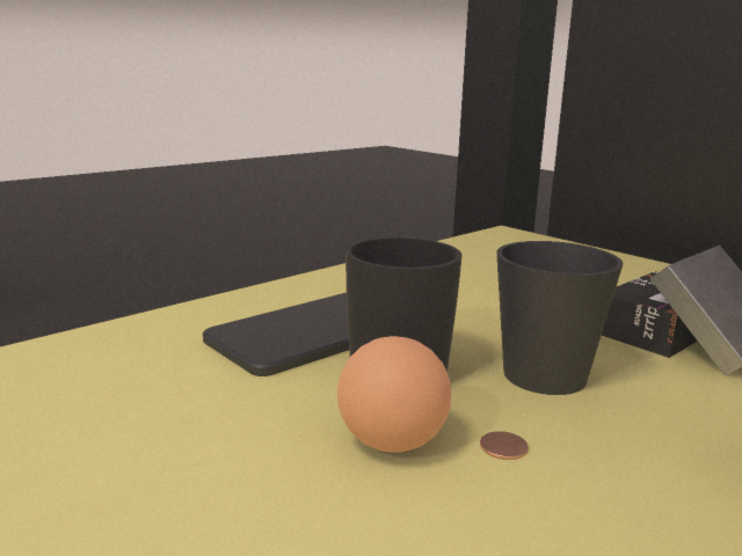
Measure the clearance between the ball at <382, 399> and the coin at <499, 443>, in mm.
24

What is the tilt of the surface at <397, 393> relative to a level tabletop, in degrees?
63

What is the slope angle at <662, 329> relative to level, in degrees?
90

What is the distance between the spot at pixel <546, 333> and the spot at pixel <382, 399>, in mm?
123

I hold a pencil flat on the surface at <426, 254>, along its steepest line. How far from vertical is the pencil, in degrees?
1

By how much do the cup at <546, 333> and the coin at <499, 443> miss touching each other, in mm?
55

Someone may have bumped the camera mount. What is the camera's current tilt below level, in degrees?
18

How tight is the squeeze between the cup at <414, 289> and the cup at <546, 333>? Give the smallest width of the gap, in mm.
22

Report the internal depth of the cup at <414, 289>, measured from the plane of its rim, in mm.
73

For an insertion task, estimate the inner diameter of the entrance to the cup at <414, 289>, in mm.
62

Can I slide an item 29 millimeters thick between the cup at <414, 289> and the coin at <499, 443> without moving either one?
yep

